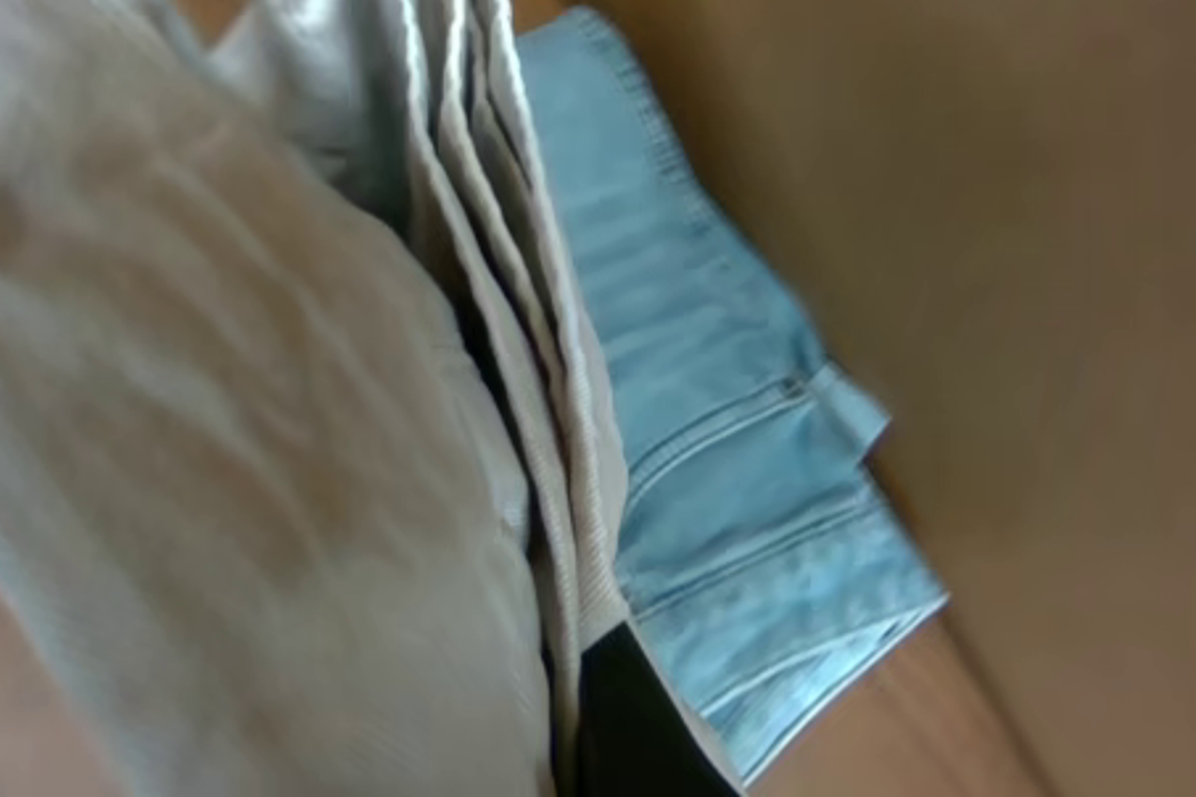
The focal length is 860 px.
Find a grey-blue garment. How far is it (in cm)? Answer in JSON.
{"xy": [774, 576], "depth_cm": 30.5}
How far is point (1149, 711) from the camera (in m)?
0.286
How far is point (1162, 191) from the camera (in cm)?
20.2
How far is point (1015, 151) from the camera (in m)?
0.232
